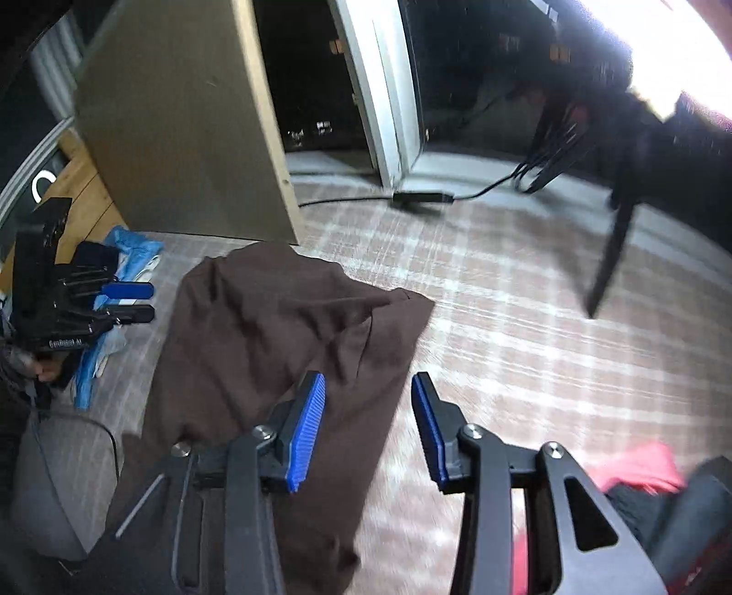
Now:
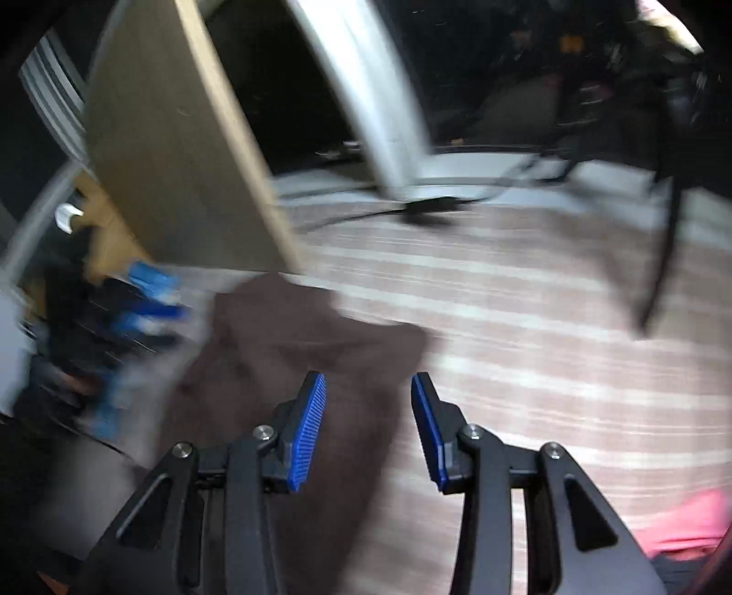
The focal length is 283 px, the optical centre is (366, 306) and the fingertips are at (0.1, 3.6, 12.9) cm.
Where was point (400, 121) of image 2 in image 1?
[403, 116]
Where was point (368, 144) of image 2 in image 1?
[374, 134]
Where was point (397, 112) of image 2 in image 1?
[401, 107]
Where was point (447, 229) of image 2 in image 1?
[433, 218]
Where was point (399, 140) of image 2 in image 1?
[400, 134]
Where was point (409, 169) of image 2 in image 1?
[405, 162]
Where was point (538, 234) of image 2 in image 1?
[510, 230]
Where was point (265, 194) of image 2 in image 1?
[280, 169]
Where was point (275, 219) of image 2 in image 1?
[285, 193]
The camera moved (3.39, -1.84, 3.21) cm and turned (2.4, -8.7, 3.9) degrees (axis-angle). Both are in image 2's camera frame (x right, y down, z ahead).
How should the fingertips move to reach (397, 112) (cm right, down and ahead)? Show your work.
Same point in image 1: (401, 107)
Lens distortion: large, but it has little effect on this depth
With the camera's turn undone = (401, 107) rotated by (-2.4, 8.7, -3.9) degrees = (431, 116)
Shift in x = 431 - 397 = 34 px
Pixels from centre = 431 - 366 = 65 px
Depth = (focal length * move right - pixels from centre * move ahead) / shift = (283 * 3.39 - 65 * 3.21) / 34 = (959.37 - 208.65) / 34 = 750.72 / 34 = 22.1 cm
Right of the camera ≈ 2.9 cm
Down from the camera ≈ -18.5 cm
From the fingertips = (right, down, depth) - fingertips = (2.9, -18.5, 22.1) - (0.1, 3.6, 12.9) = (2.8, -22.1, 9.2) cm
Would the fingertips close on that exact spot? no
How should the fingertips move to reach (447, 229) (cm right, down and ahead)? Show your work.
Same point in image 1: (433, 218)
Lens distortion: small
With the camera's turn undone = (433, 218) rotated by (-2.4, 8.7, -3.9) degrees = (473, 221)
Shift in x = 473 - 447 = 26 px
Pixels from centre = 473 - 366 = 107 px
Depth = (focal length * move right - pixels from centre * move ahead) / shift = (283 * 3.39 - 107 * 3.21) / 26 = (959.37 - 343.47) / 26 = 615.9 / 26 = 23.7 cm
Right of the camera ≈ 7.2 cm
Down from the camera ≈ -6.9 cm
From the fingertips = (right, down, depth) - fingertips = (7.2, -6.9, 23.7) - (0.1, 3.6, 12.9) = (7.1, -10.5, 10.8) cm
Would the fingertips close on that exact spot? no
